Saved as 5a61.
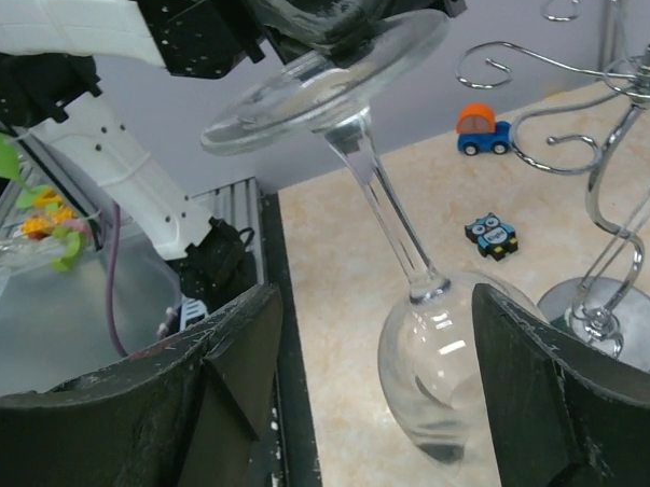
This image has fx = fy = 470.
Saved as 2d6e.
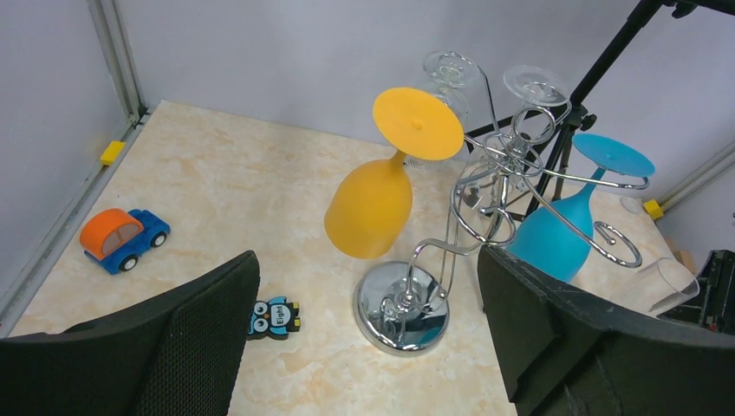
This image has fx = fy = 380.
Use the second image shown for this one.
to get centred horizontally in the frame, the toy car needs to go right.
